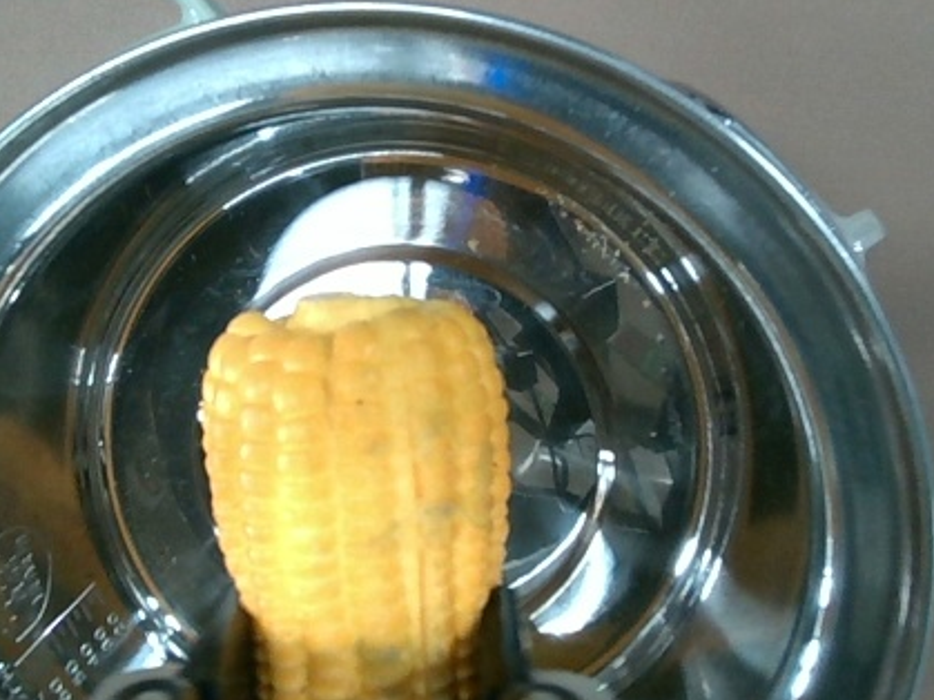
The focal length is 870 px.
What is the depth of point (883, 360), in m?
0.171
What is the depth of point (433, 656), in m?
0.140
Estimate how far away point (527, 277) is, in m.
0.234
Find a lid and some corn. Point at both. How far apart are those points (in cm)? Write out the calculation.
Lid: pixel (725, 507), depth ≈ 20.6 cm
Corn: pixel (353, 413), depth ≈ 13.3 cm
Gap across the image ≈ 8.8 cm
Depth gap = 20.6 − 13.3 = 7.3 cm
Total distance = √(gap across the image² + depth gap²) = √(8.8² + 7.3²) = 11.4 cm
